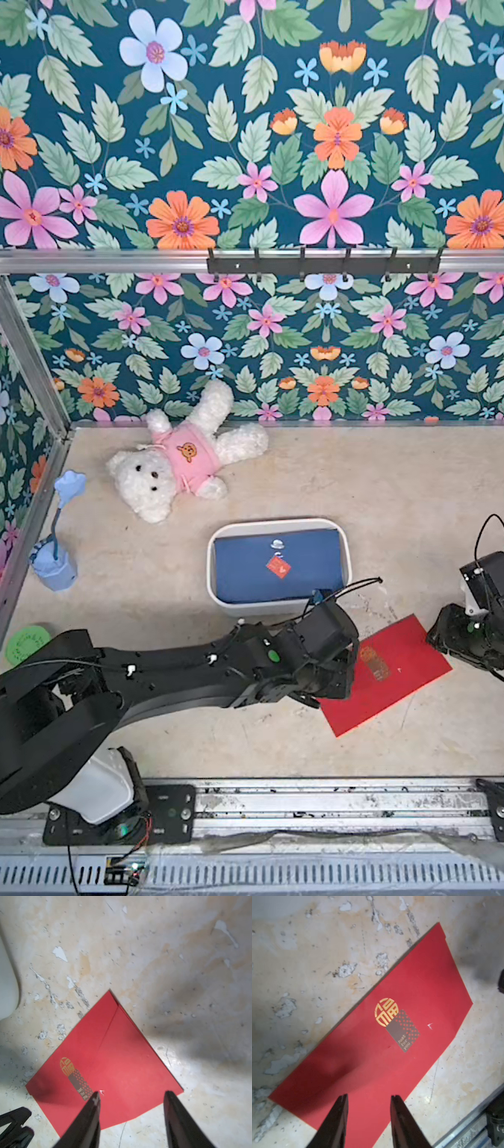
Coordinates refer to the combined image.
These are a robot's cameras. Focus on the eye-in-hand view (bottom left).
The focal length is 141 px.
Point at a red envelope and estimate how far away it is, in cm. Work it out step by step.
Location: (117, 1053)
Opposite edges: (66, 1037), (127, 1121)
Apparent size = √((127 - 66)² + (1121 - 1037)²) = 104 px
Real size ≈ 11.5 cm
Depth = focal length × real size / apparent size = 141 × 11.5 / 104 = 15.6 cm
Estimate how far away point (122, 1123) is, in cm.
16.6
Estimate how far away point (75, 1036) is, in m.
0.163
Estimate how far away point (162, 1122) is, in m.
0.144
